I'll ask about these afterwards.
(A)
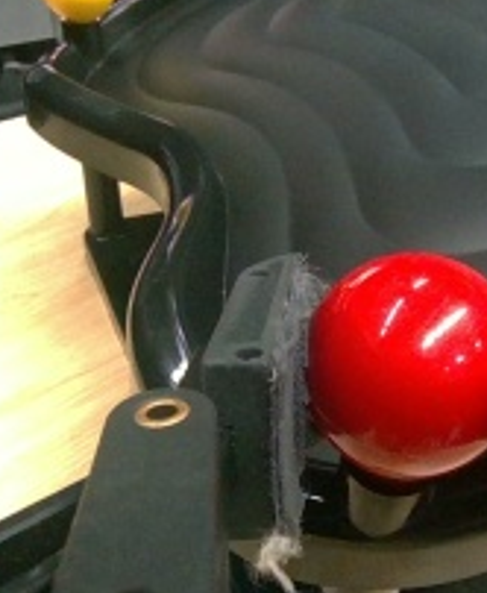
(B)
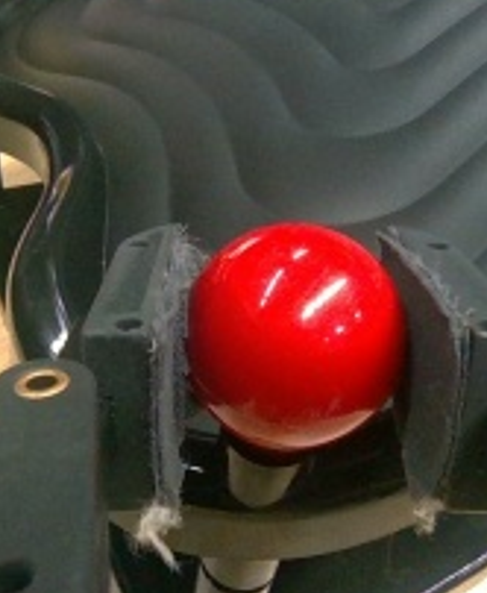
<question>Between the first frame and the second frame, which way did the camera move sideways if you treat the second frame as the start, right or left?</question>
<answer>Left</answer>
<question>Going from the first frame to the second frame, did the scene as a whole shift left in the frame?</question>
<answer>Yes</answer>
